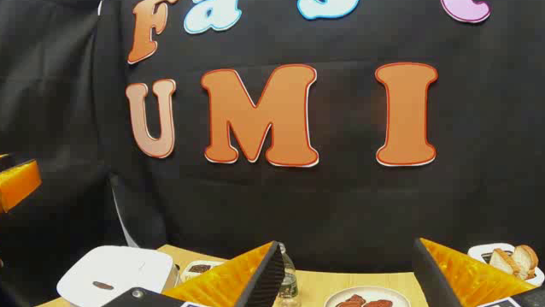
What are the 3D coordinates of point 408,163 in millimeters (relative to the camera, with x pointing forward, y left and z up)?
(664, -357, -38)

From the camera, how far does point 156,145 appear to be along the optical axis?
0.94 m

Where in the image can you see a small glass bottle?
(289, 287)

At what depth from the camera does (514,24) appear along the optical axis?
49.3 cm

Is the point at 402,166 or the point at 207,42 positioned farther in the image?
the point at 207,42

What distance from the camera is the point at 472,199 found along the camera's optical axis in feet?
2.03

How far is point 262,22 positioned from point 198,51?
0.24 m

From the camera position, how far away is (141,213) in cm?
98.4

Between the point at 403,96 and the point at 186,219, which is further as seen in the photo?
the point at 186,219

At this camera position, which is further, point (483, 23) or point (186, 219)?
point (186, 219)

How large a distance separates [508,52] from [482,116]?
0.25m

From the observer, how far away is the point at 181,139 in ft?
2.93

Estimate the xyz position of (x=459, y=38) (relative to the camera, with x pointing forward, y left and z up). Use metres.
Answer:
(0.567, -0.504, 0.362)

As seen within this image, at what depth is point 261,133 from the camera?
2.575ft

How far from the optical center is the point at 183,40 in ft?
2.74

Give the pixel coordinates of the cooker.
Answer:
(113, 276)

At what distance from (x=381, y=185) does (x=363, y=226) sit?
0.15m

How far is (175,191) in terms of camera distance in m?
0.94

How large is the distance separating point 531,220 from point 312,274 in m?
0.72
